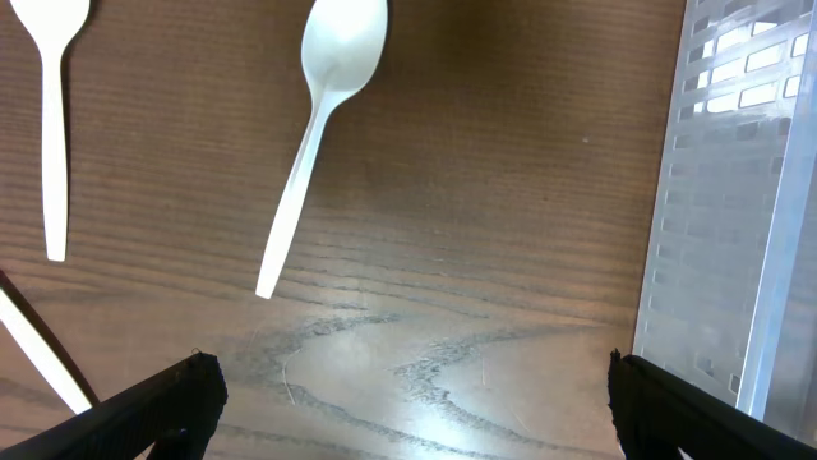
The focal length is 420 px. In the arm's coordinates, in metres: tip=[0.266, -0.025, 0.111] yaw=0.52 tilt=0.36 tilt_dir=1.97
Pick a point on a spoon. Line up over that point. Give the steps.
Spoon: pixel (345, 33)
Going straight down, the gripper lands at: (399, 271)
Error right in the picture ≈ -0.027 m
Error up in the picture ≈ 0.117 m
Picture right, in the arm's axes = (cos(yaw), sin(yaw)) = (cos(0.52), sin(0.52)) = (0.868, 0.497)
Picture up, in the arm's axes = (-sin(yaw), cos(yaw)) = (-0.497, 0.868)
Move = error right * picture right + error up * picture up = -0.027 * (0.868, 0.497) + 0.117 * (-0.497, 0.868) = (-0.082, 0.088) m
New position = tip + move = (0.266, -0.025) + (-0.082, 0.088) = (0.184, 0.063) m
Length of the move = sqrt((-0.082)^2 + 0.088^2) = 0.120 m
Lined up before the move (within 0.02 m)? 0.120 >= 0.02, so no
